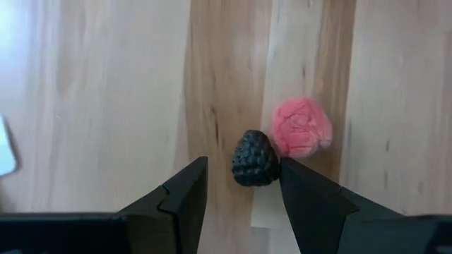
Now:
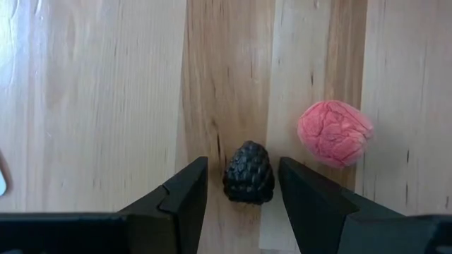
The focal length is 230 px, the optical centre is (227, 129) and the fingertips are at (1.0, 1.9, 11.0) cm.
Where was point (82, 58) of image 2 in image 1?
[91, 46]
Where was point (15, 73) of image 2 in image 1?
[27, 58]
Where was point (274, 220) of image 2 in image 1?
[265, 201]
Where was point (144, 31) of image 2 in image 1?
[151, 25]
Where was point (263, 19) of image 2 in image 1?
[261, 16]
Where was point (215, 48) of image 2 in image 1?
[216, 42]
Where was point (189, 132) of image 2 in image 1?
[190, 119]
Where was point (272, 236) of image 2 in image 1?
[263, 215]
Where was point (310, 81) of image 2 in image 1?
[302, 74]
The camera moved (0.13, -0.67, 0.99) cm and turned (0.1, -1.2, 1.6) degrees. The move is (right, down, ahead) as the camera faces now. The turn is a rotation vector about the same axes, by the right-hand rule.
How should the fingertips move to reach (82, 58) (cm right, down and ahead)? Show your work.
In image 1: (91, 46)
Lens distortion: small
With the camera's turn undone = (91, 46) rotated by (-0.1, 1.2, -1.6) degrees = (95, 51)
Disparity in x = 95 − 82 = 13 px
Pixels from centre = 95 − 227 = -132 px
Depth = (focal length × move right − pixels from centre × move ahead) ÷ disparity = (230 × 0.13 − (-132) × 0.99) ÷ 13 = (29.9 − (-130.68)) ÷ 13 = 160.58 ÷ 13 = 12.4 cm
Right of the camera ≈ -8.0 cm
Down from the camera ≈ -3.9 cm
Offset = (right, down, depth) − fingertips = (-8.0, -3.9, 12.4) − (1.0, 1.9, 11.0) = (-9.0, -5.8, 1.4) cm
Between the fingers? no
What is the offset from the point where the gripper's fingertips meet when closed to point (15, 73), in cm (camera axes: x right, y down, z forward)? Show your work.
In image 1: (27, 58)
Lens distortion: small
With the camera's turn undone = (27, 58) rotated by (-0.1, 1.2, -1.6) degrees = (34, 65)
Disparity in x = 34 − 15 = 19 px
Pixels from centre = 34 − 227 = -193 px
Depth = (focal length × move right − pixels from centre × move ahead) ÷ disparity = (230 × 0.13 − (-193) × 0.99) ÷ 19 = (29.9 − (-191.07)) ÷ 19 = 220.97 ÷ 19 = 11.6 cm
Right of the camera ≈ -10.9 cm
Down from the camera ≈ -2.9 cm
Offset = (right, down, depth) − fingertips = (-10.9, -2.9, 11.6) − (1.0, 1.9, 11.0) = (-11.9, -4.8, 0.6) cm
Between the fingers? no
